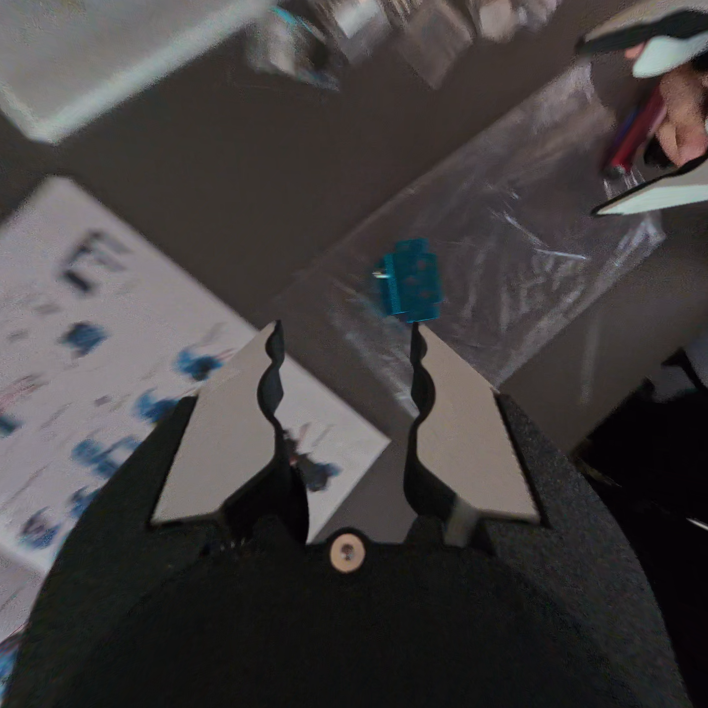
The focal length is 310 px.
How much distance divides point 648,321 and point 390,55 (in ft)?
1.083

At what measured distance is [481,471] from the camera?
69 mm

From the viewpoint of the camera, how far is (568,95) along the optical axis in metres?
0.266

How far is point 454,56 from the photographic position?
0.242 meters

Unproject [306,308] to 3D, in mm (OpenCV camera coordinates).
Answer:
(-35, -34, 231)

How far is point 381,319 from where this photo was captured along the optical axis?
0.801 feet

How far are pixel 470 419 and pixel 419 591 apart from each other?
46mm

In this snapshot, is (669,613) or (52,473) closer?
(52,473)

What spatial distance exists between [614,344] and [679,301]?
0.089m

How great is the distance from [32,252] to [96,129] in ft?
0.289

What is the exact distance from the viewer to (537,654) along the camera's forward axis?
42 mm

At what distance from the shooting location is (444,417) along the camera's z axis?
0.274ft

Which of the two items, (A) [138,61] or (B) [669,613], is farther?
(B) [669,613]

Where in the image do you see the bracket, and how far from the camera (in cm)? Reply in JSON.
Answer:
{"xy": [410, 282], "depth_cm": 22.2}

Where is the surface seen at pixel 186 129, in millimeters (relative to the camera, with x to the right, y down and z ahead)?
(-112, -151, 206)

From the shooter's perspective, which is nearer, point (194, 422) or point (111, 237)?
point (194, 422)

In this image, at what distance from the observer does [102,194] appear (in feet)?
0.652

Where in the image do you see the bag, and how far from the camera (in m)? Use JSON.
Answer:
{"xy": [501, 272], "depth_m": 0.264}

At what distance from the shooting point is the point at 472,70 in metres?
0.246
